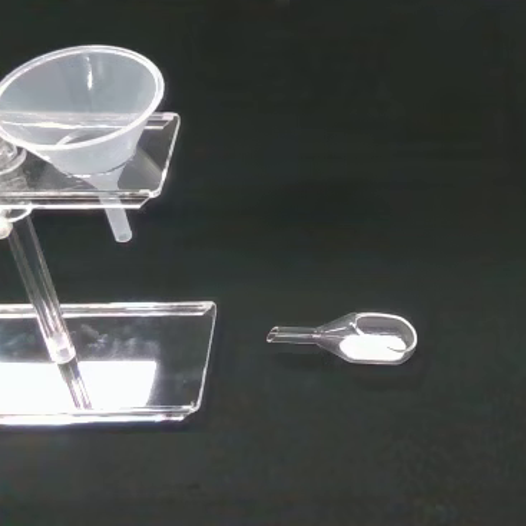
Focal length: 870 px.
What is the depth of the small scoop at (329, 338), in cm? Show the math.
True size ≈ 10.7 cm
Edges: (267, 338), (416, 338)
Apparent size = 416 − 267 = 149 px
Depth = focal length × true size / apparent size = 870 × 10.7 / 149 = 62.5 cm
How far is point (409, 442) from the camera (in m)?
0.569
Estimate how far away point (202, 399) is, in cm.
59.2
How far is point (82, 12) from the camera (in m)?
0.988
